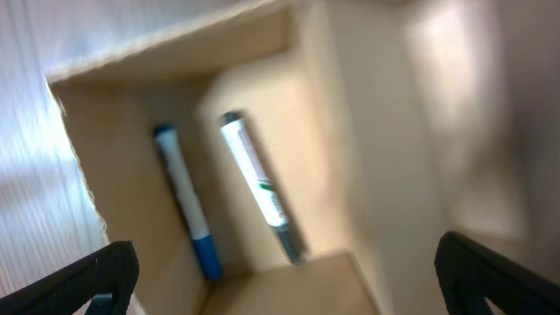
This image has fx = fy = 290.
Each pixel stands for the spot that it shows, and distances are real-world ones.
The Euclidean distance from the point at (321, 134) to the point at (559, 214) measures 8 inches.
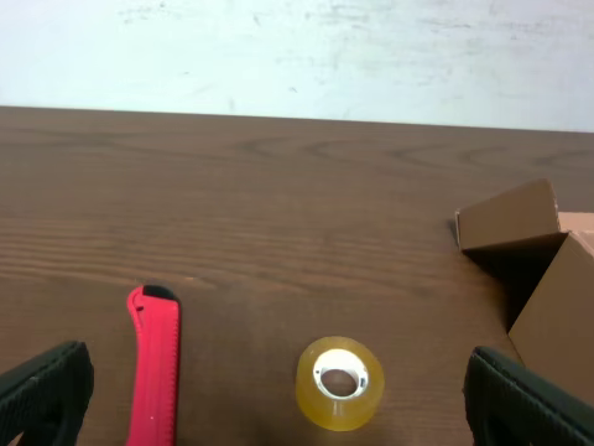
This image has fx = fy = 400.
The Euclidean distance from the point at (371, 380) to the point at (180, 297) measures 6 inches.
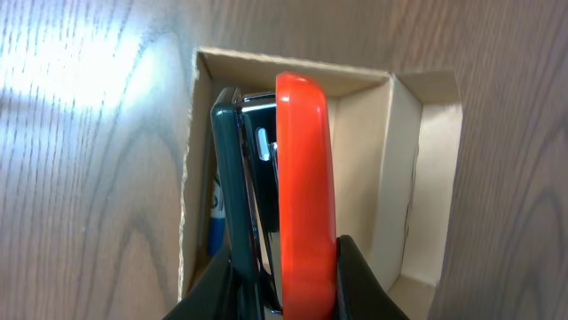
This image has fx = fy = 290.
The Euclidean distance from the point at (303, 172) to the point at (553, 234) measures 18 inches.
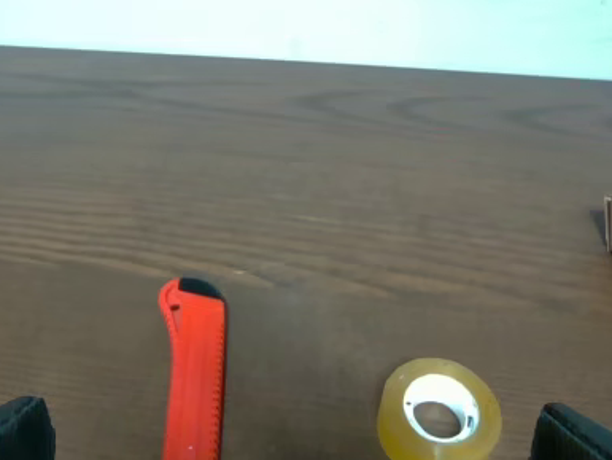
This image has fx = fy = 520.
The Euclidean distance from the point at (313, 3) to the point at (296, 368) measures 16 inches.
